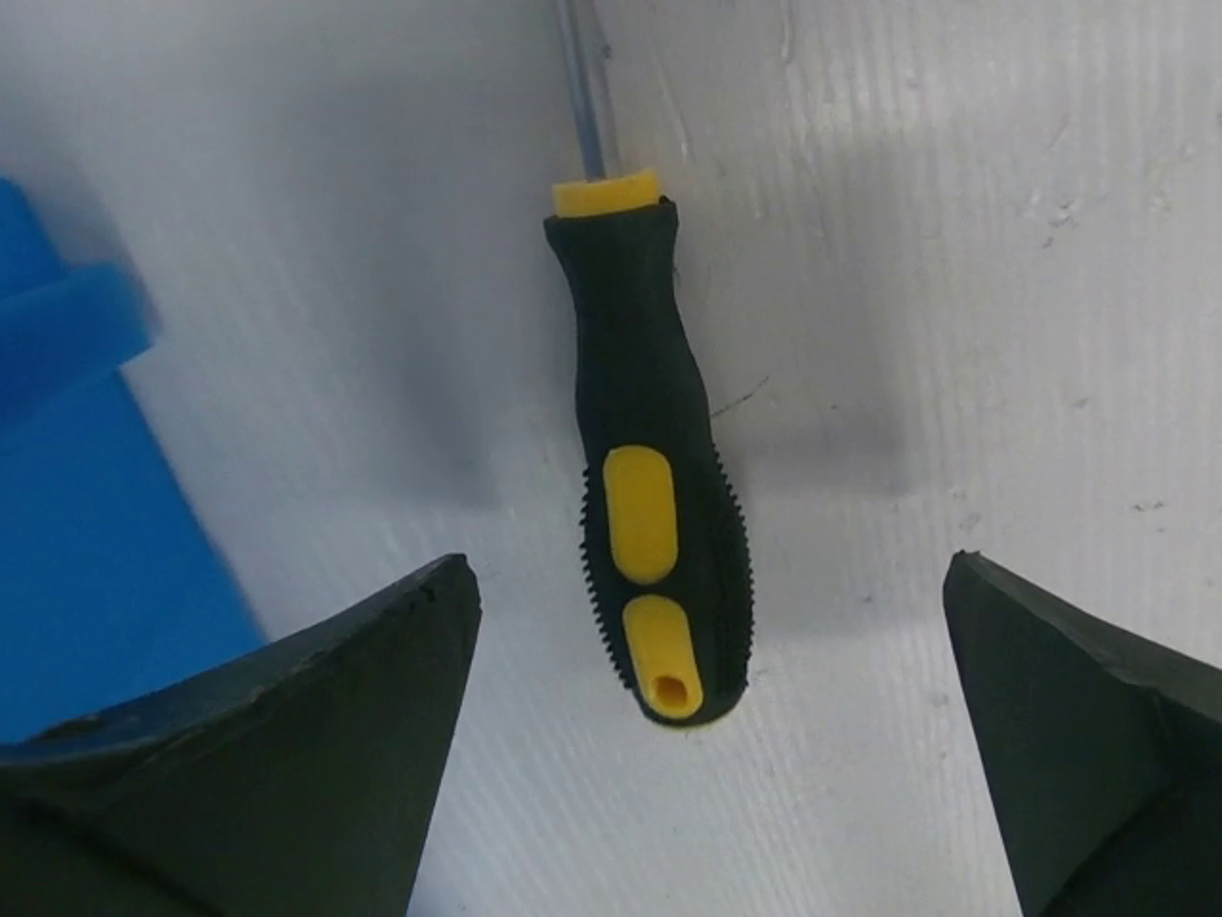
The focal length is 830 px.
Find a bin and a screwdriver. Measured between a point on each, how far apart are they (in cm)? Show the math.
Bin: pixel (25, 497), depth ≈ 12.0 cm
Screwdriver: pixel (653, 501), depth ≈ 13.8 cm
Gap in the image plane ≈ 9.1 cm
Depth gap = 13.8 − 12.0 = 1.8 cm
Distance = √(gap in the image plane² + depth gap²) = √(9.1² + 1.8²) = 9.3 cm
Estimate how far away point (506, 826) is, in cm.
20.7
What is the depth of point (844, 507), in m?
0.171
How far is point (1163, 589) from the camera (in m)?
0.186
